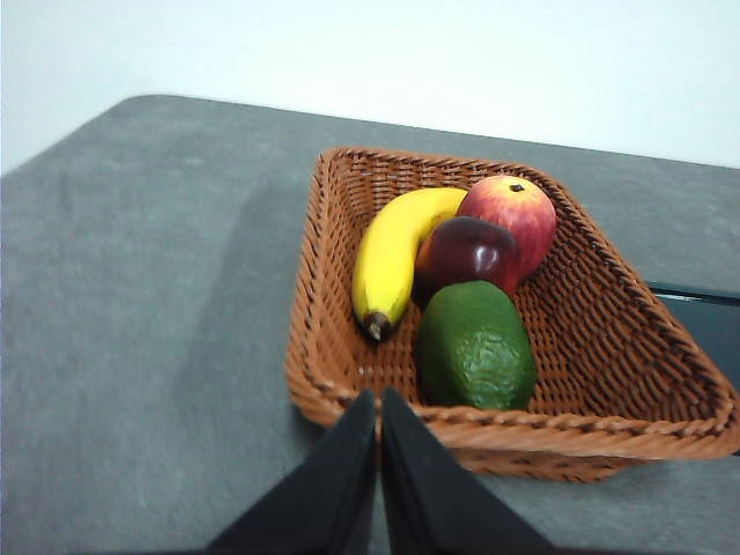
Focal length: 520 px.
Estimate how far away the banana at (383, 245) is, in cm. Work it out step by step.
Actual size ≈ 3.8 cm
Endpoints: (363, 235), (415, 262)
Size in the image = sqrt((415 - 363)^2 + (262 - 235)^2) = 59 px
Depth = focal length * actual size / size in the image = 520 * 3.8 / 59 = 33.5 cm
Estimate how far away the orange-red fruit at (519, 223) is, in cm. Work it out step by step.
Actual size ≈ 6.7 cm
Endpoints: (480, 180), (546, 253)
Size in the image = sqrt((546 - 480)^2 + (253 - 180)^2) = 98 px
Depth = focal length * actual size / size in the image = 520 * 6.7 / 98 = 35.6 cm
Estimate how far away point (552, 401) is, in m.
0.29
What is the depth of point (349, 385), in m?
0.27
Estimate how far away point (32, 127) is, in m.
0.72
